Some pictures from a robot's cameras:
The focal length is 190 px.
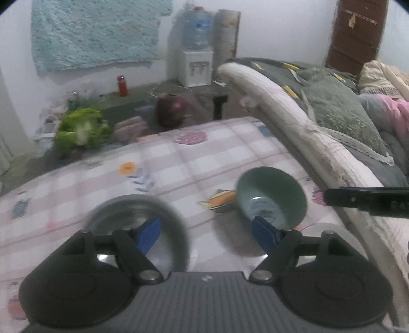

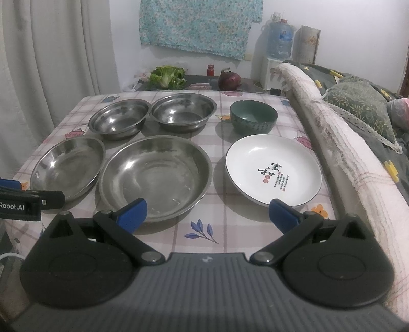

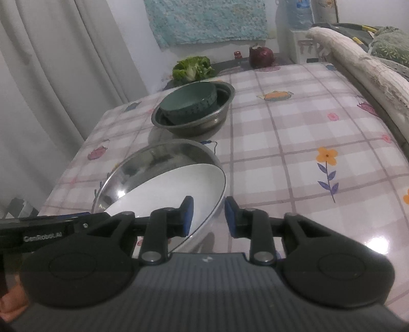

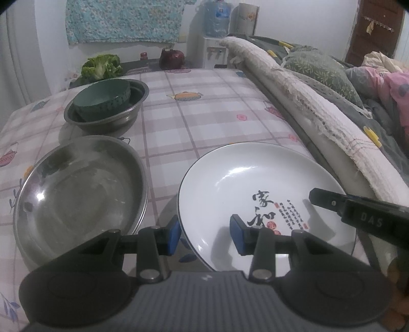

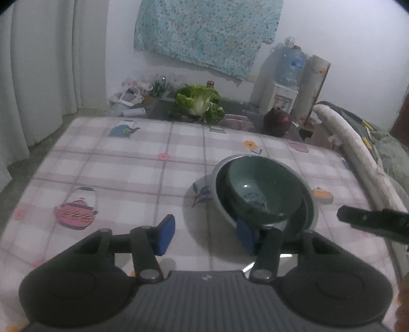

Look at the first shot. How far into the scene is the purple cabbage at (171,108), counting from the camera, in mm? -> Approx. 494 mm
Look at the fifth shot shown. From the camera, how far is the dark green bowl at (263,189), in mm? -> Approx. 299 mm
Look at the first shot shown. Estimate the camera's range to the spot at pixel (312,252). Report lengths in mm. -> Approx. 79 mm
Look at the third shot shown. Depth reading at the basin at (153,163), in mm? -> Approx. 294 mm
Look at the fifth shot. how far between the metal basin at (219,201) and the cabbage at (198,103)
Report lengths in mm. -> Approx. 406 mm
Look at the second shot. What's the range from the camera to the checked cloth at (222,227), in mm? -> Approx. 271 mm
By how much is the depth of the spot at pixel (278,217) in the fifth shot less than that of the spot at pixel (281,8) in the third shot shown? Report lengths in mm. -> 1072 mm
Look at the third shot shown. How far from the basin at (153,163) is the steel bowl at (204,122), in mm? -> Approx. 107 mm
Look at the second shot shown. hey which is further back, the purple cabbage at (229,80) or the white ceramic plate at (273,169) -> The purple cabbage
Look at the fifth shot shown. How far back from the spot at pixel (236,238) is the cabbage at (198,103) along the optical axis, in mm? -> Approx. 302 mm
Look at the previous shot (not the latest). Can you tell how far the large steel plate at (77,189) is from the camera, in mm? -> Approx. 215 mm
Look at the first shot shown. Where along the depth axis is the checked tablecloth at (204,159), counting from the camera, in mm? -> Approx. 386 mm
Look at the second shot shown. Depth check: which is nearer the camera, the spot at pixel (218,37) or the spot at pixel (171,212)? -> The spot at pixel (171,212)
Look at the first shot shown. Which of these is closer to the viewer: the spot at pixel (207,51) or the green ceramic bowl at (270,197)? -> The green ceramic bowl at (270,197)
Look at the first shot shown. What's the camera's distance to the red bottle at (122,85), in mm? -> Approx. 1499 mm
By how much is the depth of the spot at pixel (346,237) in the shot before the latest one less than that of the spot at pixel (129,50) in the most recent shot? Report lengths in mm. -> 1338 mm
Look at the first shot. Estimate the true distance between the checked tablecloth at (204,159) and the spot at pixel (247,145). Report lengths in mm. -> Approx. 108 mm
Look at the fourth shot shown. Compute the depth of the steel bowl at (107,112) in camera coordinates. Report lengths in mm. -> Approx. 275 mm
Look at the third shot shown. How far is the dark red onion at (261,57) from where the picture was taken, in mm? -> Approx. 563 mm
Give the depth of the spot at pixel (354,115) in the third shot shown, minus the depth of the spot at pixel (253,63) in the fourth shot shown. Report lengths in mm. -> -270 mm
